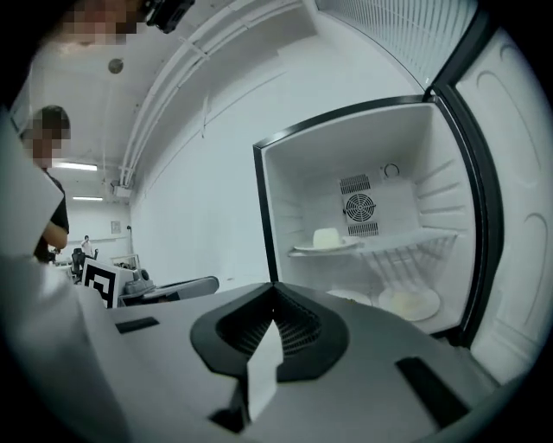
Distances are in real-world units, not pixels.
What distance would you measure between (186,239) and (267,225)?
4.290ft

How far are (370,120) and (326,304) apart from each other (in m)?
0.30

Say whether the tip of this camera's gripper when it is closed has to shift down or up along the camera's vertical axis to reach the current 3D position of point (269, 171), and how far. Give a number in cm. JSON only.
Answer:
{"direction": "up", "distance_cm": 15.6}

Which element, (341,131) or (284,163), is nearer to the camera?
(341,131)

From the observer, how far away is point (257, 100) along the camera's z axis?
0.77m

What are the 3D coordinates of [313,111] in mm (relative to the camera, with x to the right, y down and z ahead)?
(198, -593, 578)

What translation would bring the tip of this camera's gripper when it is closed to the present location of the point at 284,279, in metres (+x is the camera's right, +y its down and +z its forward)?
(0.023, 0.069, 0.149)

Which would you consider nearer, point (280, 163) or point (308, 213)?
point (280, 163)

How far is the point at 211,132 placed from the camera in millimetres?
1018

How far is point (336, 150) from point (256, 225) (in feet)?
1.92

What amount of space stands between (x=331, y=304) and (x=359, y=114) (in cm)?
28.3

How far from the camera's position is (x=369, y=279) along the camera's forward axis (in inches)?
13.24

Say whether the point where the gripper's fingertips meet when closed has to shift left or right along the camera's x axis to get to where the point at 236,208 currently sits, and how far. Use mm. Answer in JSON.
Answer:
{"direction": "left", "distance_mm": 260}

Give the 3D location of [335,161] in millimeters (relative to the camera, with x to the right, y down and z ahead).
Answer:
(160, -160, 321)

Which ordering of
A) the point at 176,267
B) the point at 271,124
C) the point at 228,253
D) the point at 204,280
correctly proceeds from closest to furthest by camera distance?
the point at 204,280
the point at 271,124
the point at 228,253
the point at 176,267

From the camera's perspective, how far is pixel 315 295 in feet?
0.27

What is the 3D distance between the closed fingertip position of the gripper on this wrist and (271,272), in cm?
16.4

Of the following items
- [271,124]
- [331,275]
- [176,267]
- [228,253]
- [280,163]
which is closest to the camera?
[280,163]

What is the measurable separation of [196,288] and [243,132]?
99.1 centimetres

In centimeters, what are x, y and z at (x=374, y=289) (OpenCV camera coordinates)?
(30.3, 21.6, 32.1)

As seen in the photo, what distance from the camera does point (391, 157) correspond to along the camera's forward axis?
276 mm

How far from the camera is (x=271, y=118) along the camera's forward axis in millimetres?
706

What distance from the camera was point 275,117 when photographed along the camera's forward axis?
69.4 centimetres

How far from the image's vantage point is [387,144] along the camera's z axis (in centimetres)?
22.9

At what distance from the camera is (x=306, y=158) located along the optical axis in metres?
0.30

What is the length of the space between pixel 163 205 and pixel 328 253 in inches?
88.94

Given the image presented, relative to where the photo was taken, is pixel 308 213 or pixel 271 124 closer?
pixel 308 213
